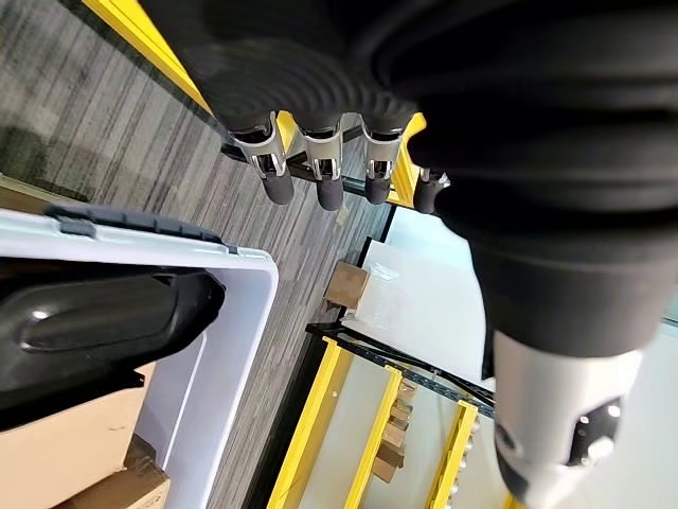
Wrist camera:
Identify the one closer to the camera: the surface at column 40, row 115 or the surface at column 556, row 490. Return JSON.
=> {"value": "surface at column 556, row 490"}
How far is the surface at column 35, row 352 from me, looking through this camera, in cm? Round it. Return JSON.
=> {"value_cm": 29}
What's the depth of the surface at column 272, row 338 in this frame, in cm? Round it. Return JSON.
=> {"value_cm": 142}
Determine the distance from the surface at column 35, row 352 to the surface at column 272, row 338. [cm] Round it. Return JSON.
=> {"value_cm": 115}
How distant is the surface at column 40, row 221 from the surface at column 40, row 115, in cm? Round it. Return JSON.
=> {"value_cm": 48}
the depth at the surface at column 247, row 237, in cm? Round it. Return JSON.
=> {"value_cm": 108}
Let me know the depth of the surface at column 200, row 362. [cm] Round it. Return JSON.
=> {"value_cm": 52}
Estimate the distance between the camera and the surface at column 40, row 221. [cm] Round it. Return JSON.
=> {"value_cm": 23}
